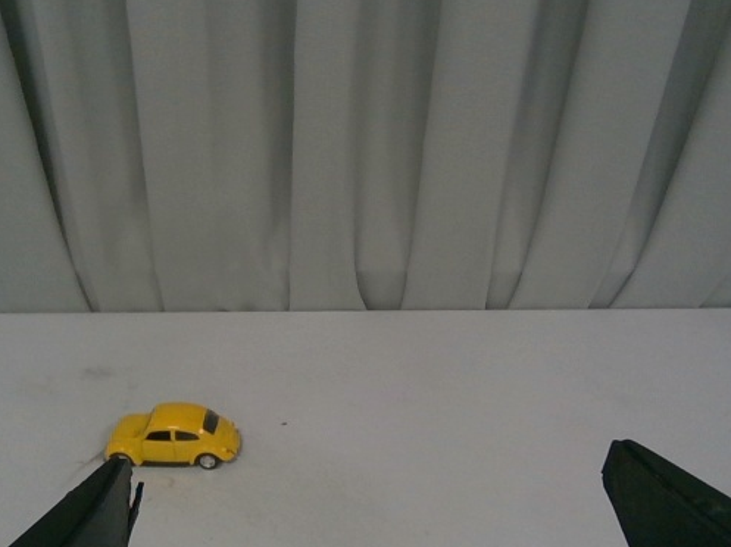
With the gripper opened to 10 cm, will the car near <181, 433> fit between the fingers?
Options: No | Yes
Yes
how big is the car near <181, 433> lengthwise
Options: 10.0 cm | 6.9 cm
10.0 cm
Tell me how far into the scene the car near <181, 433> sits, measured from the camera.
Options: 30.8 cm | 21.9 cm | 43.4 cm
43.4 cm
